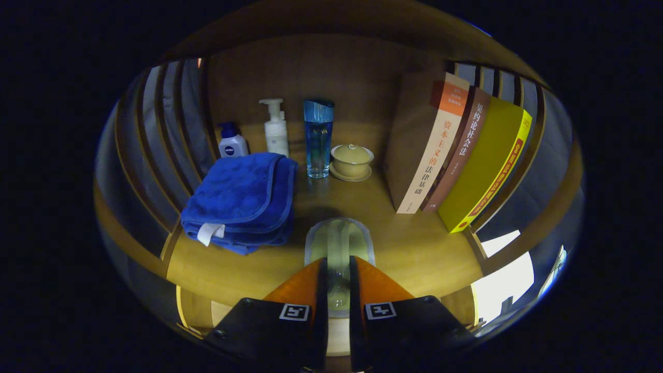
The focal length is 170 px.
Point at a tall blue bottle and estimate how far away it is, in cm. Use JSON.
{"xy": [318, 138], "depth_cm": 28.8}
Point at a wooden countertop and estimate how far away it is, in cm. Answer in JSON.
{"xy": [415, 249], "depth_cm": 23.3}
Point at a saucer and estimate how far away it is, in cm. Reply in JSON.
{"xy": [353, 178], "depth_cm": 34.1}
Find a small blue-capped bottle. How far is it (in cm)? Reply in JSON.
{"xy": [232, 141], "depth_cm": 28.6}
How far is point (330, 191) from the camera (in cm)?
32.9
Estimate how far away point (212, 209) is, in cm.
19.1
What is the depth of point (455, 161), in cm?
21.2
